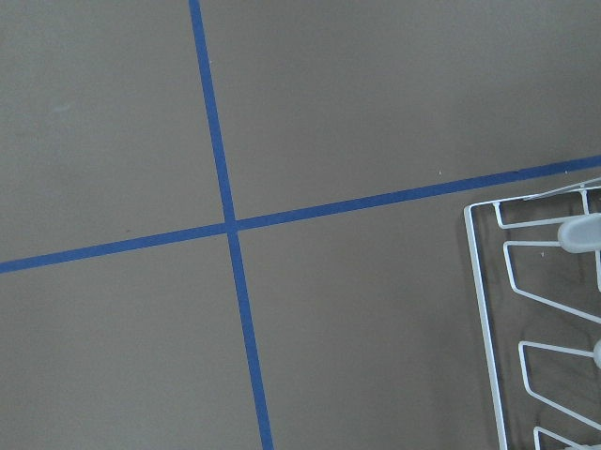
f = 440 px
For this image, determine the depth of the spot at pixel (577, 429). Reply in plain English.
Its depth is about 386mm.
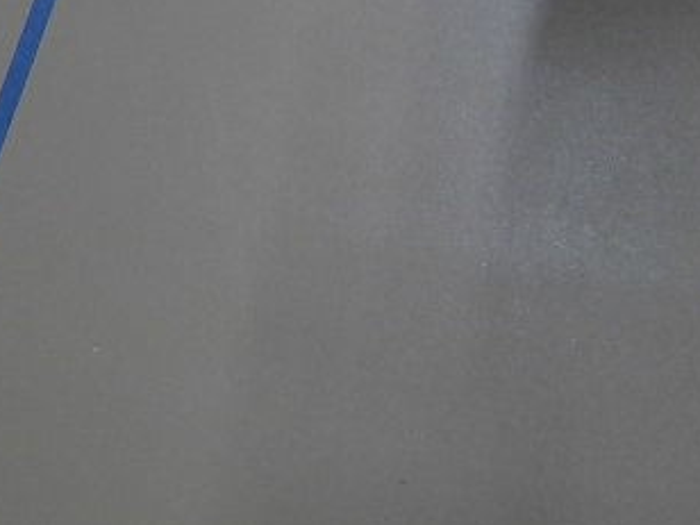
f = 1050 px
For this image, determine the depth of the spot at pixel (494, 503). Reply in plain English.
Its depth is about 377mm.
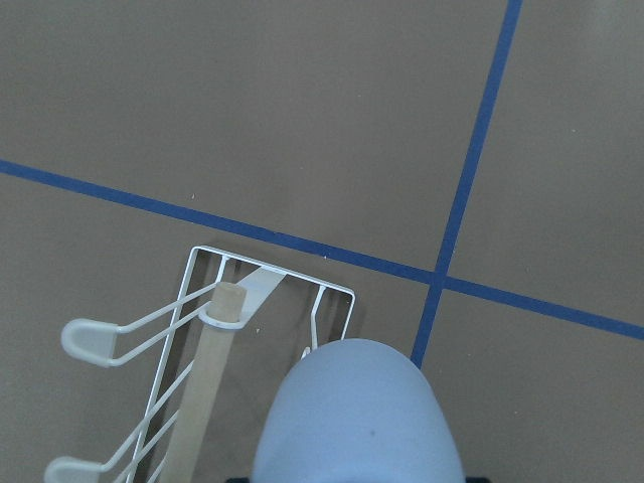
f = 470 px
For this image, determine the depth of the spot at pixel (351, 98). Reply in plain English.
Its depth is about 359mm.
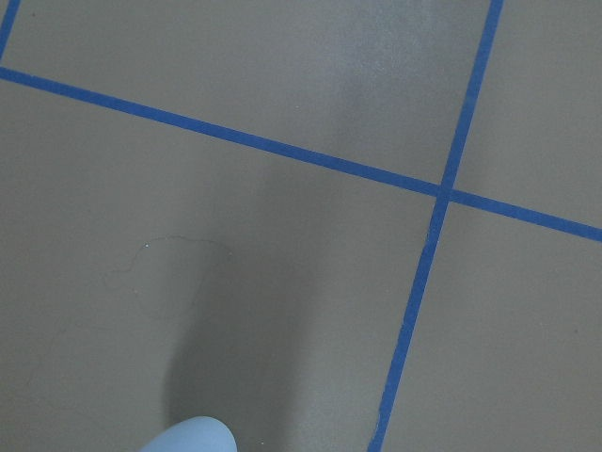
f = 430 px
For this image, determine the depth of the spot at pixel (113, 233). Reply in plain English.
Its depth is about 362mm.
